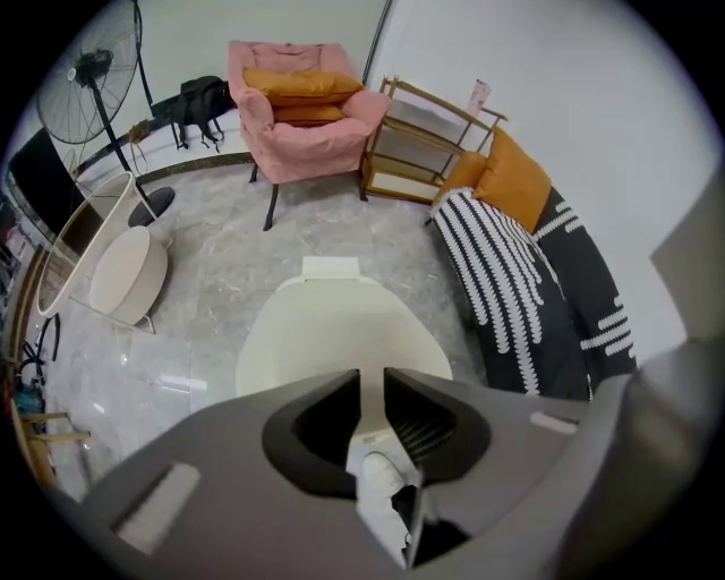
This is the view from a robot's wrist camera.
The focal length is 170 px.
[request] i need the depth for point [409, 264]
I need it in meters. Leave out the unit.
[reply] 0.885
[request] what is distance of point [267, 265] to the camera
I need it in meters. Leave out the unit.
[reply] 0.684
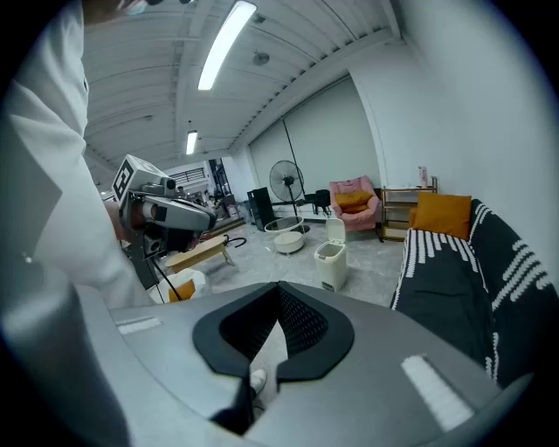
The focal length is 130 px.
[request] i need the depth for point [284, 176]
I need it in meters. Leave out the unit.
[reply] 2.457
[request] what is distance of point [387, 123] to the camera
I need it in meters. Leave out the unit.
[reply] 1.232
